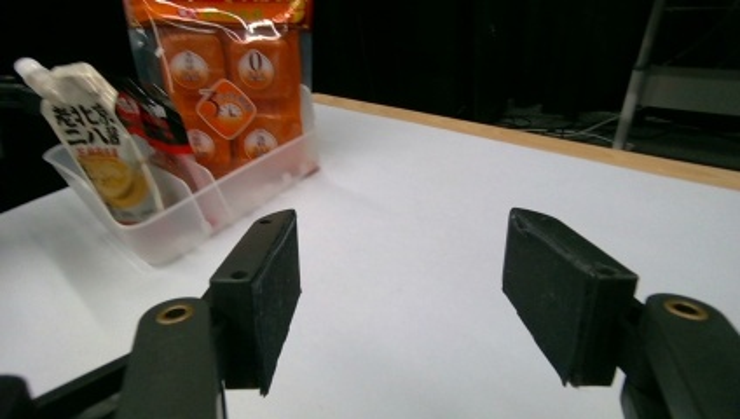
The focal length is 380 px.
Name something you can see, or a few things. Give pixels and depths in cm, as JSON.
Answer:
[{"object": "bin", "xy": [173, 229], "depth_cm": 32.6}]

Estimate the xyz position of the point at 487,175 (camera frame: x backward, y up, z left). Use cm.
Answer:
(-39.5, 3.5, -12.3)

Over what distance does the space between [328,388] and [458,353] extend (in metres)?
0.081

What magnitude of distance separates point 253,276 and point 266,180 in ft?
1.090

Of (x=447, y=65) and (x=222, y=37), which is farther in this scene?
(x=447, y=65)

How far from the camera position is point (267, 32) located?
386mm

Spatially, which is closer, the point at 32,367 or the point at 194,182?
the point at 32,367

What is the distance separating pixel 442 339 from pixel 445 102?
1584 millimetres

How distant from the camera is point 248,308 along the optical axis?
0.069m

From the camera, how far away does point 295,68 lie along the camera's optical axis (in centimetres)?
40.3

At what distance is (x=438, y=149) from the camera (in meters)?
0.456

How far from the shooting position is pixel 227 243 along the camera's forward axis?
1.162 ft

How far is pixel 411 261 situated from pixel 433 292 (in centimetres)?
3.8

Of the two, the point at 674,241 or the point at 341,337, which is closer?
the point at 341,337

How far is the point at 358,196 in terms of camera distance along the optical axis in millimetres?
392

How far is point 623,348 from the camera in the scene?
0.225 ft

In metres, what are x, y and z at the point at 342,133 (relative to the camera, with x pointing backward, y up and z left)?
(-0.525, 0.105, 0.036)

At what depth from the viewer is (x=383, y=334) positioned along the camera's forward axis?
0.251 meters
